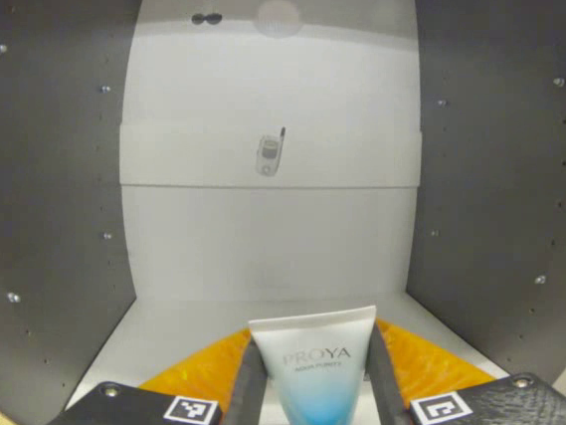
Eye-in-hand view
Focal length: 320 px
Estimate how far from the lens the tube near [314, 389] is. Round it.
The depth is 0.13 m.

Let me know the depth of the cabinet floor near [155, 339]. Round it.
Roughly 0.30 m from the viewpoint.

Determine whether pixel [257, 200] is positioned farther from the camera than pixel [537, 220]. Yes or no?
Yes.

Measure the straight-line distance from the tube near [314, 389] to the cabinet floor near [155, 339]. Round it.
Somewhere around 0.24 m.

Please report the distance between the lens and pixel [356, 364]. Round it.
Estimated at 0.13 m.

